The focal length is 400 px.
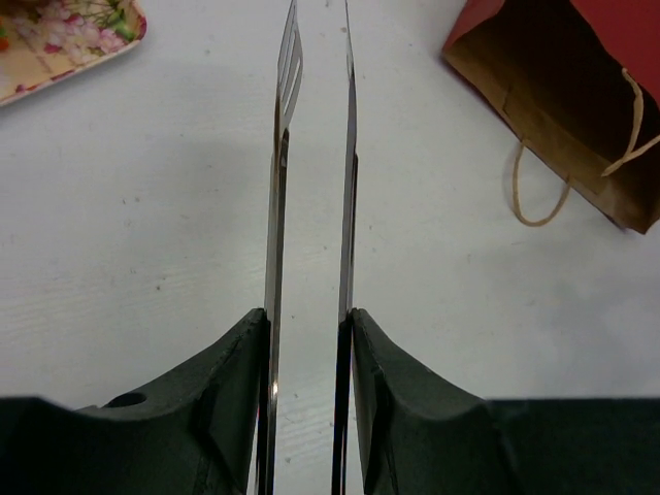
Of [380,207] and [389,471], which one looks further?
[380,207]

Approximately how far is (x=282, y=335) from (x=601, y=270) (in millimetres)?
367

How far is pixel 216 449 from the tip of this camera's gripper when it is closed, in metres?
0.074

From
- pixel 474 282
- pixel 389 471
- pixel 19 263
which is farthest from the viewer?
pixel 474 282

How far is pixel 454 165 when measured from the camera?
1.239 feet

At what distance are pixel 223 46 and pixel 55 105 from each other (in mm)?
124

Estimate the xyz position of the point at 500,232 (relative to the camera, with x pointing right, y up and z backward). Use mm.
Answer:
(157, 17, -384)

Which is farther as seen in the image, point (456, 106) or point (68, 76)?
point (456, 106)

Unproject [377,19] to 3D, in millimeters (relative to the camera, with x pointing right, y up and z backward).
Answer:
(39, 219, -377)

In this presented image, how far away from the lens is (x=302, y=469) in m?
0.262

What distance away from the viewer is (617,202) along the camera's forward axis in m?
0.459

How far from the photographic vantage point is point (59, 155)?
0.796ft

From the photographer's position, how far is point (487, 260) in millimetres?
369

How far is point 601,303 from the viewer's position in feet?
1.391

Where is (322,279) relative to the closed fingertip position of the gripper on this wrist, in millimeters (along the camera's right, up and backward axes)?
(-2, 3, -149)

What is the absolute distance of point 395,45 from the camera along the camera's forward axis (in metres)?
0.379

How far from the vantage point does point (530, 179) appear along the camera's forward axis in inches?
16.49

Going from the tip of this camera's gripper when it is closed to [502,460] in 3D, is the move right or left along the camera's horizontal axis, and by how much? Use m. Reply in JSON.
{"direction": "right", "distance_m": 0.022}

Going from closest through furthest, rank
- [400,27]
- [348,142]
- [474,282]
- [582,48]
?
[348,142], [474,282], [400,27], [582,48]

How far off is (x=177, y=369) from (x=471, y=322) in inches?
11.79

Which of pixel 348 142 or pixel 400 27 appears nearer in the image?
pixel 348 142

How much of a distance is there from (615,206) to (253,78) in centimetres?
42.1

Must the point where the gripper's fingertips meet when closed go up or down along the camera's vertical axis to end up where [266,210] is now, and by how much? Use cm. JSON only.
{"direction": "up", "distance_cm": 5.3}

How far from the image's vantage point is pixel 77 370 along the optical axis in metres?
0.223

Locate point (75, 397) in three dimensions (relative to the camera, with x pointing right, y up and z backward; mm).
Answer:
(-145, -81, -221)

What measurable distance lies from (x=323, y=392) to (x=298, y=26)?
29.5cm

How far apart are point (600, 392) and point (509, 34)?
394 millimetres
